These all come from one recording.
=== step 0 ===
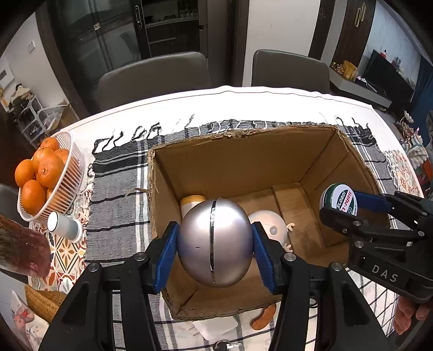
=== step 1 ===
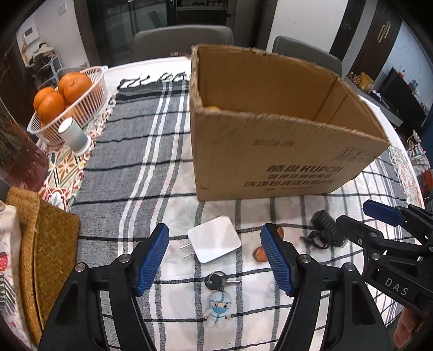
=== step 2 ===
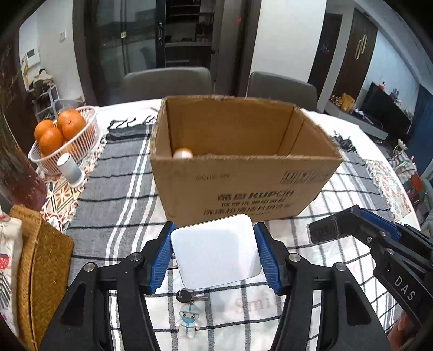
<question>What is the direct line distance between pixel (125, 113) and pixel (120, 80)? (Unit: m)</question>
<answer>1.167 m</answer>
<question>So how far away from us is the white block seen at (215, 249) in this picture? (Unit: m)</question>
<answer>0.095 m</answer>
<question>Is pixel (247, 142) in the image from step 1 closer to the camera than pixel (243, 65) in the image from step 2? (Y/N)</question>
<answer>Y</answer>
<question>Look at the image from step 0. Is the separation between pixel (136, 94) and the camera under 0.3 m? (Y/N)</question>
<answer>N</answer>
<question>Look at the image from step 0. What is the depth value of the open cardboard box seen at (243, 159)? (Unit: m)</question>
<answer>0.190 m</answer>
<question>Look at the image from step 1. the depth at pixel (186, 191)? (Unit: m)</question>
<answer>0.231 m</answer>
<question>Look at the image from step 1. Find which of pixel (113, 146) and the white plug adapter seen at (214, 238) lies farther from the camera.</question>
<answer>Pixel (113, 146)</answer>
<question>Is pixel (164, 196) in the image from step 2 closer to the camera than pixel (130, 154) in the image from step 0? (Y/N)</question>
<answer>Y</answer>
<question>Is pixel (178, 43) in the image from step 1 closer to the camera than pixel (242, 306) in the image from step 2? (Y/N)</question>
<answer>N</answer>
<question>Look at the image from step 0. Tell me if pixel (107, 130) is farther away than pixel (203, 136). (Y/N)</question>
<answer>Y</answer>
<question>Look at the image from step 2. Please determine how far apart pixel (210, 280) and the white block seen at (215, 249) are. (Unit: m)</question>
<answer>0.021 m</answer>
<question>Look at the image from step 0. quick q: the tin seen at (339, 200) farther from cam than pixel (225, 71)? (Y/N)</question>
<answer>N</answer>
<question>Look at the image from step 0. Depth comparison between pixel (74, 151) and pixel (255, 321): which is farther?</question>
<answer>Pixel (74, 151)</answer>
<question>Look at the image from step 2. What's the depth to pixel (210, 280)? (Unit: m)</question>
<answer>0.091 m</answer>
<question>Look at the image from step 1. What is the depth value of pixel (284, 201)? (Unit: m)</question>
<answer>0.235 m</answer>
